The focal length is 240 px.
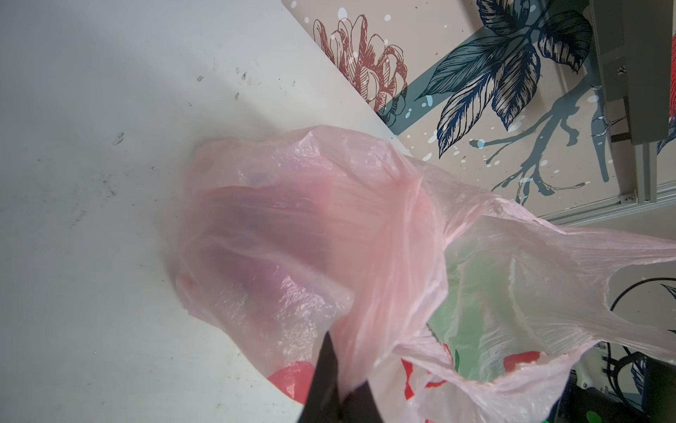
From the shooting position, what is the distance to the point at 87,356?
0.14m

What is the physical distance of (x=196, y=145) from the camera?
0.763 feet

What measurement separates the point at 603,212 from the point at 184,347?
1.03 meters

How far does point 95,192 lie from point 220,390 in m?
0.17

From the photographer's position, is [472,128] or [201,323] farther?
[472,128]

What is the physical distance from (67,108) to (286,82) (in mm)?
251

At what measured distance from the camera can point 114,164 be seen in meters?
0.18

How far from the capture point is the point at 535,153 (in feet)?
2.05

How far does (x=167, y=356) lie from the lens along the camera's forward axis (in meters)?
0.17

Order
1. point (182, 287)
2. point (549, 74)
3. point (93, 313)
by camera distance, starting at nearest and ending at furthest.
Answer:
point (93, 313) < point (182, 287) < point (549, 74)

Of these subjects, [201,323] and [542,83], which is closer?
[201,323]

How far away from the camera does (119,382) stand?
0.15 metres

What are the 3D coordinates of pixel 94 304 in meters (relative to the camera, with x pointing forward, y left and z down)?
(0.152, 0.156, 0.059)

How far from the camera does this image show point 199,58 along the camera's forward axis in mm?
266

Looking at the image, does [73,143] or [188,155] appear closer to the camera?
[73,143]

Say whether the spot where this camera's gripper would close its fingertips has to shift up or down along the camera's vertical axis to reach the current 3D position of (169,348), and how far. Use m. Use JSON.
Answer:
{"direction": "down", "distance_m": 0.045}

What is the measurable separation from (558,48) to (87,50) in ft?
2.27

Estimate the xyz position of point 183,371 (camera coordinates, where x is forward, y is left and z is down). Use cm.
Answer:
(17.2, 11.2, 11.2)

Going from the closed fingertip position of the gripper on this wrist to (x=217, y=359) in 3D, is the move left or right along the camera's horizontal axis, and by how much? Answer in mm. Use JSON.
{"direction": "left", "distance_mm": 95}

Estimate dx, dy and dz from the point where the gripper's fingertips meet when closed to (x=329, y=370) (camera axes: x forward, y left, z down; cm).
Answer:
(-2.2, 0.1, -0.4)

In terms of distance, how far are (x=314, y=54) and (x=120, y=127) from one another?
358mm

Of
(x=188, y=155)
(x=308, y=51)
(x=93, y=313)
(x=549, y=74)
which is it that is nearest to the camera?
(x=93, y=313)

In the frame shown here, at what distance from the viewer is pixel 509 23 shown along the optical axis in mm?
428

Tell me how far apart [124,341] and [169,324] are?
0.03 m

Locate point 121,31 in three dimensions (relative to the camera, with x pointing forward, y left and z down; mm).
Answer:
(217, 197, -150)

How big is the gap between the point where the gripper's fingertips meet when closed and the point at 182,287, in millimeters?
149

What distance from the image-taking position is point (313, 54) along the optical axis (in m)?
0.44
